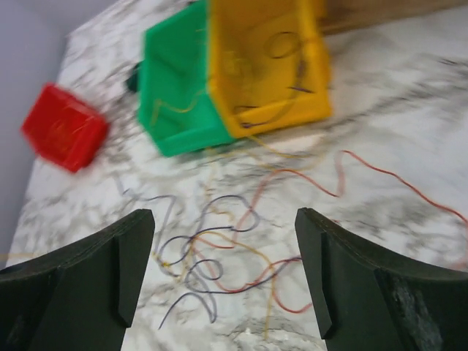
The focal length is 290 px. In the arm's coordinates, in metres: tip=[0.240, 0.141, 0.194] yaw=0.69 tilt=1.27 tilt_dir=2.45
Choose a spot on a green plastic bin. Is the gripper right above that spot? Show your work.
Green plastic bin: at (174, 71)
Going straight down, the gripper lands at: (320, 245)
Error right in the image ≈ -0.186 m
Error up in the image ≈ 0.274 m
Image right, in the arm's axes = (cos(yaw), sin(yaw)) = (cos(0.69), sin(0.69)) = (0.771, 0.637)
Image up, in the arm's axes = (-sin(yaw), cos(yaw)) = (-0.637, 0.771)
Move = error right × image right + error up × image up = -0.186 × (0.771, 0.637) + 0.274 × (-0.637, 0.771) = (-0.318, 0.093) m
New position = tip + move = (0.240, 0.141) + (-0.318, 0.093) = (-0.078, 0.234) m
Length of the move = √((-0.318)² + 0.093²) = 0.331 m
Lined up (within 0.02 m)? 0.331 ≥ 0.02, so no
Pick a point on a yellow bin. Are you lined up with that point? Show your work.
Yellow bin: at (268, 62)
Going straight down, the gripper lands at: (320, 245)
Error right in the image ≈ -0.035 m
Error up in the image ≈ 0.231 m
Image right, in the arm's axes = (cos(yaw), sin(yaw)) = (cos(0.69), sin(0.69)) = (0.771, 0.637)
Image up, in the arm's axes = (-sin(yaw), cos(yaw)) = (-0.637, 0.771)
Move = error right × image right + error up × image up = -0.035 × (0.771, 0.637) + 0.231 × (-0.637, 0.771) = (-0.174, 0.156) m
New position = tip + move = (0.240, 0.141) + (-0.174, 0.156) = (0.066, 0.297) m
Length of the move = √((-0.174)² + 0.156²) = 0.234 m
Lined up (within 0.02 m)? 0.234 ≥ 0.02, so no
